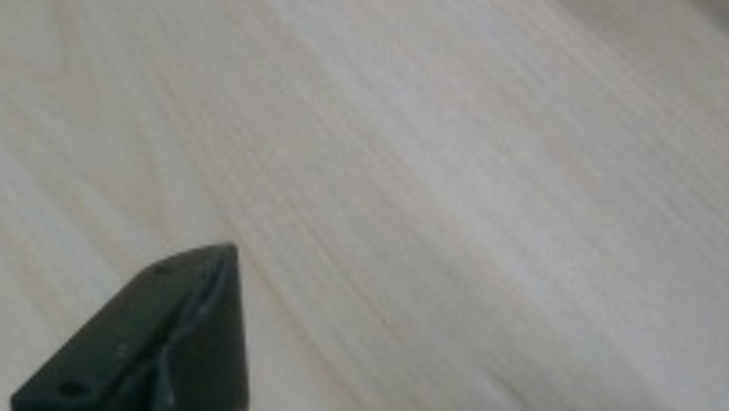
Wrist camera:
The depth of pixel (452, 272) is 14.7 centimeters.
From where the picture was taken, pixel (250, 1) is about 18.5 centimeters away.
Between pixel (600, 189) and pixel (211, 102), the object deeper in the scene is pixel (211, 102).
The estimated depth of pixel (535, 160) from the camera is 15.5 centimeters.
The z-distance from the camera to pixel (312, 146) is 16.5 centimeters.
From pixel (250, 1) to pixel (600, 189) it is 9.1 centimeters.
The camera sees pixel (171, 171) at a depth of 16.7 centimeters.
